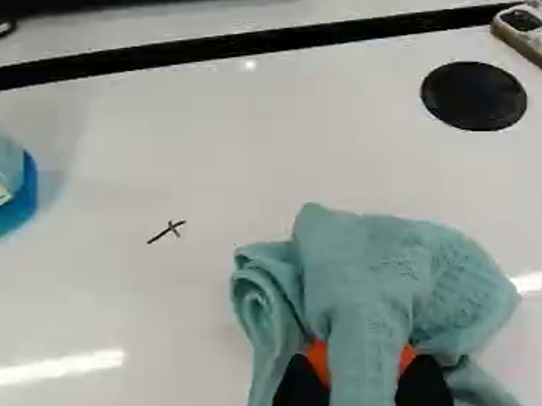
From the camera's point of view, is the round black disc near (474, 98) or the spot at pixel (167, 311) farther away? the round black disc near (474, 98)
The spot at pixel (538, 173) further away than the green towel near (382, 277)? yes
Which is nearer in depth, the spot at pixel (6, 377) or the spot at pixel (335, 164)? the spot at pixel (6, 377)
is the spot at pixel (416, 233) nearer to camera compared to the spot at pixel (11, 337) yes
